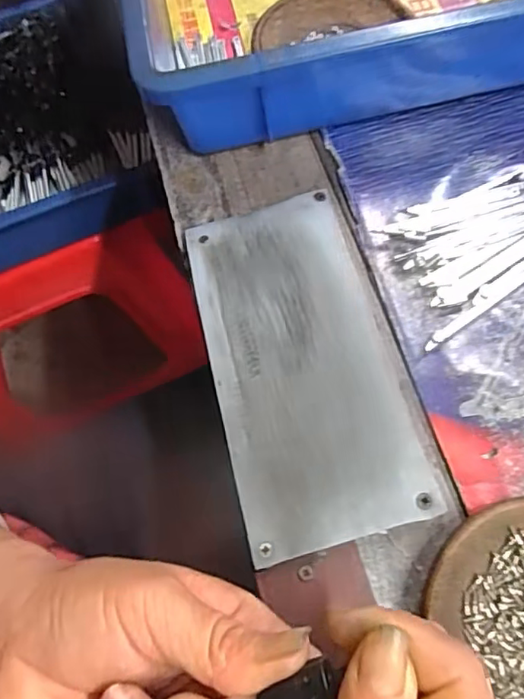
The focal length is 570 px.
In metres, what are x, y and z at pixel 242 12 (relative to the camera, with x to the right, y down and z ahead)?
(-0.013, -0.261, 0.414)

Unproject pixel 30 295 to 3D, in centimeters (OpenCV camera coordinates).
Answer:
(-22.7, -6.2, 59.7)

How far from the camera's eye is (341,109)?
365 mm

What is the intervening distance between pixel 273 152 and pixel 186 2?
164 mm

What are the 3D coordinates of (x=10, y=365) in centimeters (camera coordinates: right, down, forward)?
(-43.0, 1.5, 106.0)

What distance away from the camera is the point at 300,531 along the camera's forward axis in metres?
0.28

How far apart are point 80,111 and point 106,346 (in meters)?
0.55

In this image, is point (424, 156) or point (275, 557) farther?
point (424, 156)

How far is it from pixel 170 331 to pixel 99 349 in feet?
1.31

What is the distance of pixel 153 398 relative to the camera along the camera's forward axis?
805mm

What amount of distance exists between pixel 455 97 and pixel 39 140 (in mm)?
429

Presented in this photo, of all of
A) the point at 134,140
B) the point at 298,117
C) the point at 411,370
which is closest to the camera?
the point at 411,370

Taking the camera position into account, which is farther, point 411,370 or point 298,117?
point 298,117

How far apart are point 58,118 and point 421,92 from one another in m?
0.40

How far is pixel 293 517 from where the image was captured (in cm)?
28.6

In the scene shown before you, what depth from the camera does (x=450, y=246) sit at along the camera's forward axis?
0.33 m

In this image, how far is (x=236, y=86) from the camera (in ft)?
1.02

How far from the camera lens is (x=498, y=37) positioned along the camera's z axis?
310mm

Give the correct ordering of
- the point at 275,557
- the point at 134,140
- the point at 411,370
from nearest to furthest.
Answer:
the point at 275,557 → the point at 411,370 → the point at 134,140

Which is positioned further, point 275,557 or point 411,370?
point 411,370

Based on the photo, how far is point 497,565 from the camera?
26.1 centimetres

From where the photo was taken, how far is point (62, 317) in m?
1.06

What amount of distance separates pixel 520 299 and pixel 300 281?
0.422ft
